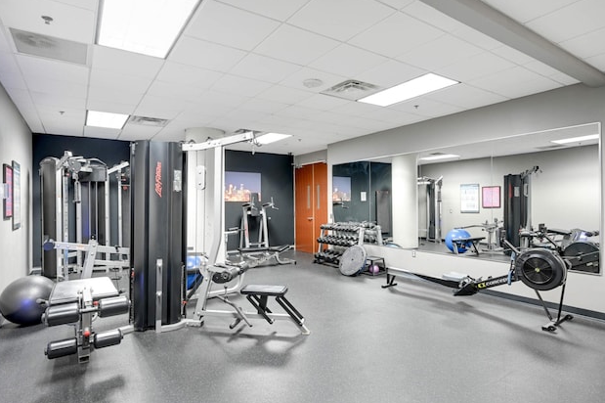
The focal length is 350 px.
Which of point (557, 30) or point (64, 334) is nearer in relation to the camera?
point (557, 30)

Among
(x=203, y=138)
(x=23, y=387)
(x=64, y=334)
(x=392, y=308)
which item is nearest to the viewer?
(x=23, y=387)

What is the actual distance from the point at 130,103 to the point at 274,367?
3.77m

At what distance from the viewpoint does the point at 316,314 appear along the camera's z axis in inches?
155

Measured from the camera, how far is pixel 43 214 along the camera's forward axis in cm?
551

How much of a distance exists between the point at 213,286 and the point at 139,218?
7.29 feet

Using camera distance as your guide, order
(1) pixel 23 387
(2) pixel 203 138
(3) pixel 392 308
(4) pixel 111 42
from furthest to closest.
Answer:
(2) pixel 203 138, (3) pixel 392 308, (4) pixel 111 42, (1) pixel 23 387

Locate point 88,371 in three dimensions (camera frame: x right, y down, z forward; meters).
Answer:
(-1.61, 1.27, 2.61)

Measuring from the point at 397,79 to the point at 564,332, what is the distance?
297cm

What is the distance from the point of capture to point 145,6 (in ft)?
7.81

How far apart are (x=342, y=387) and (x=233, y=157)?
6.95 metres

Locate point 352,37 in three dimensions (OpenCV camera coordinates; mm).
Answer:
(402, -1319, 2815)

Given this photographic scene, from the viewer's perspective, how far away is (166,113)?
17.0 ft

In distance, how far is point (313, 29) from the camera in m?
2.68

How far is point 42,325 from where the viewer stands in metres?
3.70

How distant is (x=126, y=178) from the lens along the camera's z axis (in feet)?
21.4

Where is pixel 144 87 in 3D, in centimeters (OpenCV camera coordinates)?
(-180, -129, 397)

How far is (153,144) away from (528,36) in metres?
3.39

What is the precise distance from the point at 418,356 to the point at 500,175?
10.2 feet

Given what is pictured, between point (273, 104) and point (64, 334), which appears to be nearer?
point (64, 334)

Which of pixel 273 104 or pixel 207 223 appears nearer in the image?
pixel 273 104

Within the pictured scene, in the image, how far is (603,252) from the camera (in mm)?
3678

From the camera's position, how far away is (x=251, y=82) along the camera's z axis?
152 inches
